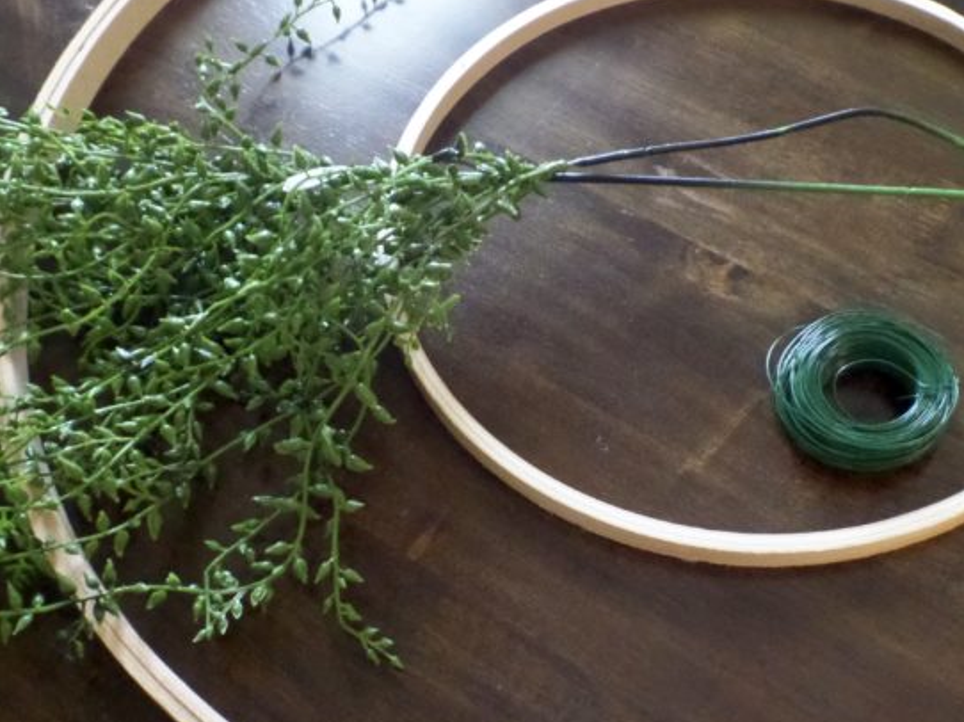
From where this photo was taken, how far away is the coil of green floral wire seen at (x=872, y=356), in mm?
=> approximately 710 mm
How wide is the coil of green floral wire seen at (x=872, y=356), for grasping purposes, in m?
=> approximately 0.071 m
